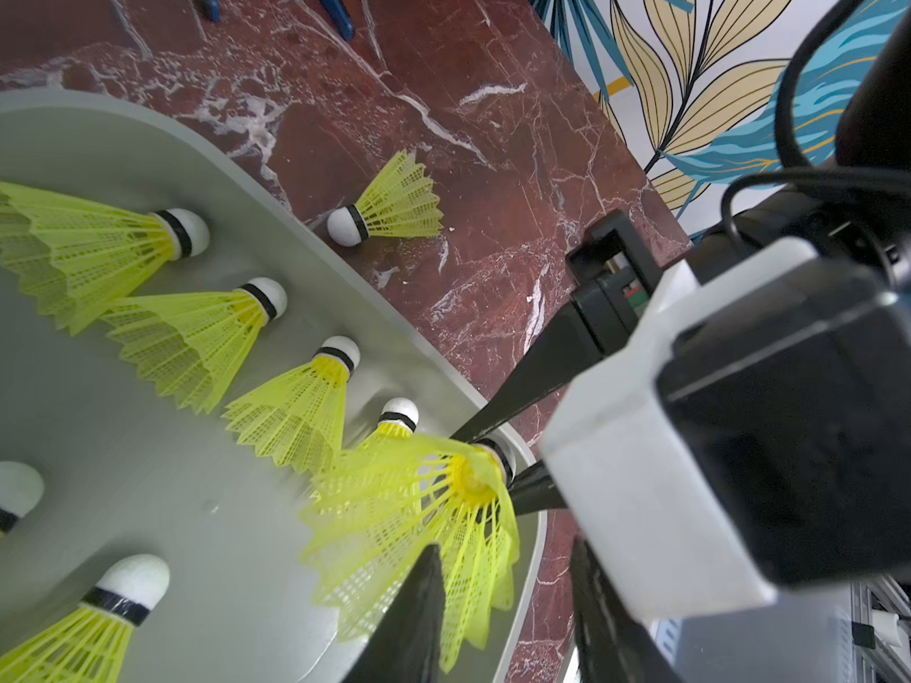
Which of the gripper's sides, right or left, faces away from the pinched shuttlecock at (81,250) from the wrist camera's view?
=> Right
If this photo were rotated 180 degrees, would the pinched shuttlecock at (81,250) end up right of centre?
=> Yes
